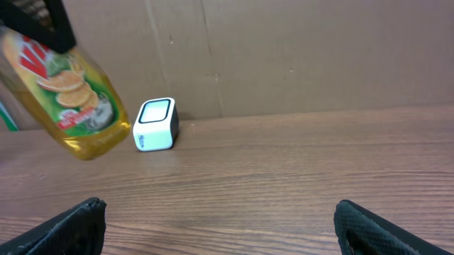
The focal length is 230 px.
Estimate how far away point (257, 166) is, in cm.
42.8
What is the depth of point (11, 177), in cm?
53.1
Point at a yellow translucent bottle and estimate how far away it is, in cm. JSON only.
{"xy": [57, 82], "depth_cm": 17.0}
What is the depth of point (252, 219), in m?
0.32
